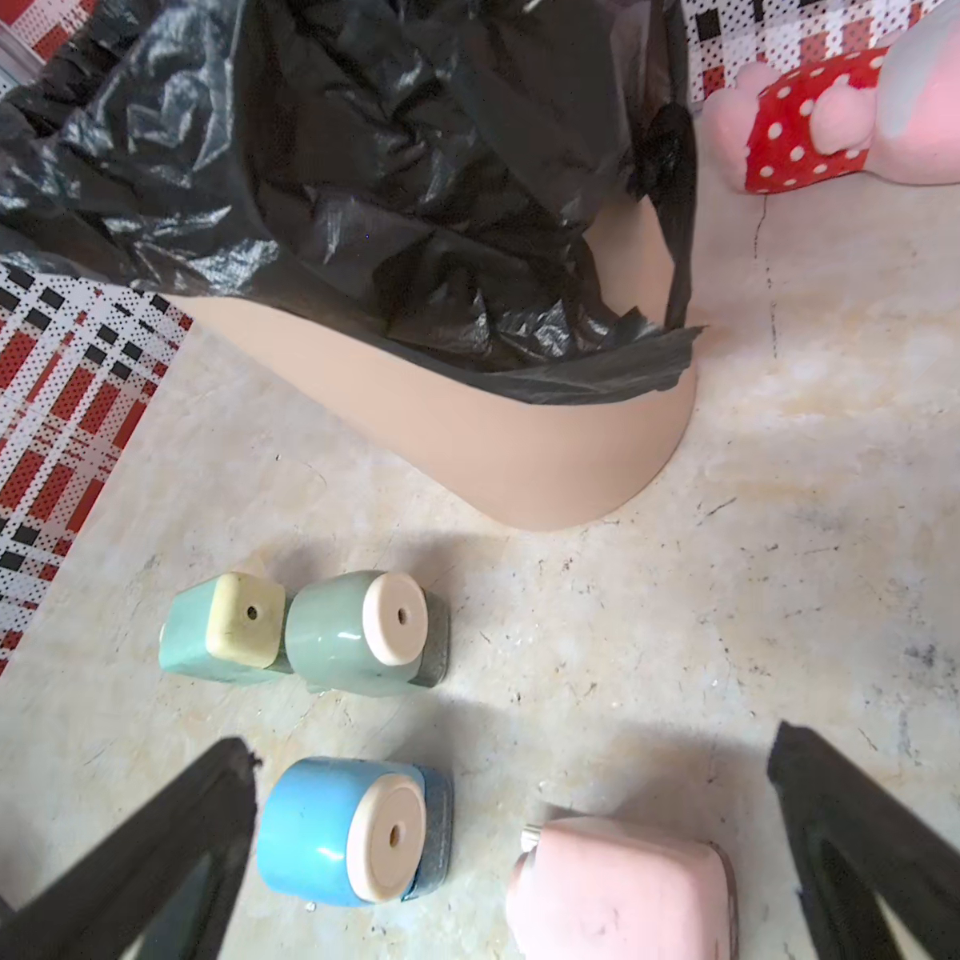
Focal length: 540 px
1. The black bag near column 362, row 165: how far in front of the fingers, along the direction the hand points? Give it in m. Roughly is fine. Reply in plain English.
Something like 0.10 meters.
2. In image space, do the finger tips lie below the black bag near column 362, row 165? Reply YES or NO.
YES.
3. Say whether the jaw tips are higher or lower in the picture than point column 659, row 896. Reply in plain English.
The jaw tips are higher in the picture.
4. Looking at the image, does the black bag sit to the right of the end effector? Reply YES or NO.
NO
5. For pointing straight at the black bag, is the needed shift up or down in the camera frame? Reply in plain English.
Move the hand up.
